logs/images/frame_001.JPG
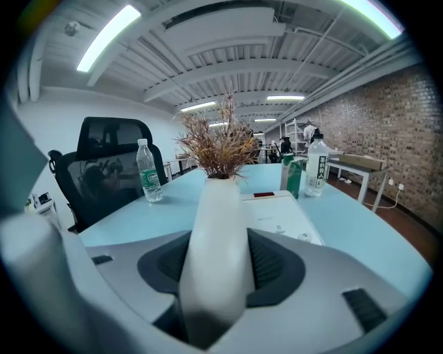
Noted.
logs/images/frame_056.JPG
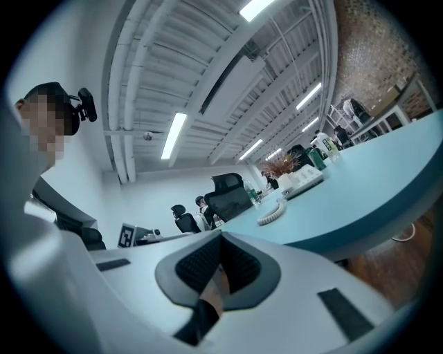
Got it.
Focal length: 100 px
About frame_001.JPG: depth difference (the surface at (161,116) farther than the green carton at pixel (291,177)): 2.80 m.
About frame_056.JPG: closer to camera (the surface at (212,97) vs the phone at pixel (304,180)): The phone at pixel (304,180).
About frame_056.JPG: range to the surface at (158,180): 2.87 m.
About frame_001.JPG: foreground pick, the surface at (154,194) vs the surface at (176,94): The surface at (154,194).
